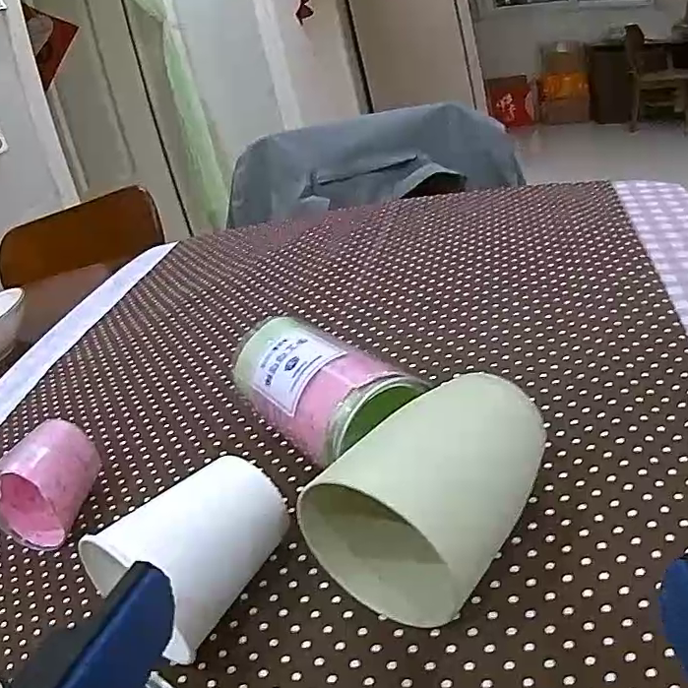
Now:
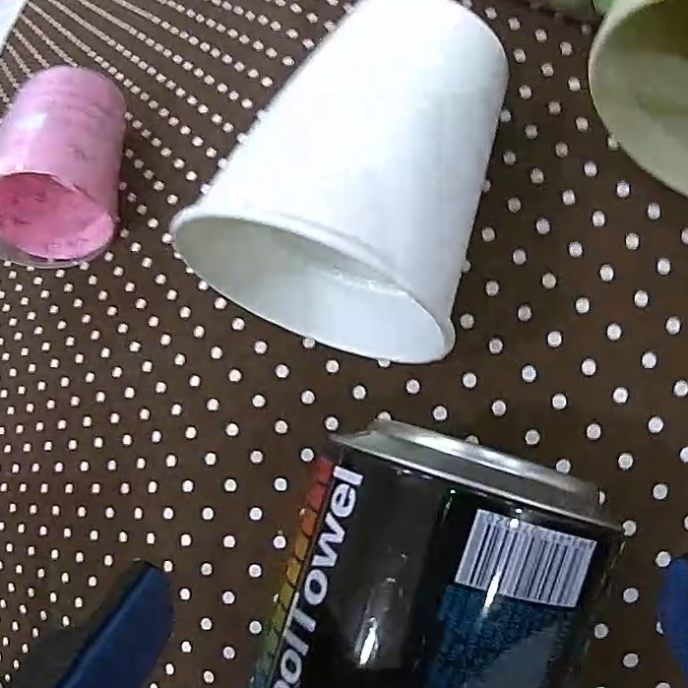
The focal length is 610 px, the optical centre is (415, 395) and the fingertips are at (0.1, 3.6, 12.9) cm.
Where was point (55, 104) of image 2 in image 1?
[56, 447]
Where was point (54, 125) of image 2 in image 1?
[51, 459]
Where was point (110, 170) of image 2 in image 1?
[74, 503]
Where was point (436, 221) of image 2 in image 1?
[210, 587]
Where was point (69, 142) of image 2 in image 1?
[56, 473]
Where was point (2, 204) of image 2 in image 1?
[7, 488]
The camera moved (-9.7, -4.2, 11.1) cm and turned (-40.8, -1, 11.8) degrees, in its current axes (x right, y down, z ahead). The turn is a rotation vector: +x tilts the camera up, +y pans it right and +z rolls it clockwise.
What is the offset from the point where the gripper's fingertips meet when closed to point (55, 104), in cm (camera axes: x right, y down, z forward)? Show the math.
In image 1: (56, 447)
Lens distortion: too large to triangulate
Estimated depth ≈ 19.5 cm
Right of the camera ≈ -14.6 cm
Down from the camera ≈ -11.8 cm
From the fingertips = (right, down, depth) - fingertips = (-14.6, -11.8, 19.5) - (0.1, 3.6, 12.9) = (-14.7, -15.4, 6.6) cm
Between the fingers? no
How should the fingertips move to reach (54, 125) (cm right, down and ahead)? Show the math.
In image 1: (51, 459)
Lens distortion: too large to triangulate
Estimated depth ≈ 19.1 cm
Right of the camera ≈ -14.1 cm
Down from the camera ≈ -10.6 cm
From the fingertips = (right, down, depth) - fingertips = (-14.1, -10.6, 19.1) - (0.1, 3.6, 12.9) = (-14.2, -14.2, 6.2) cm
Between the fingers? no
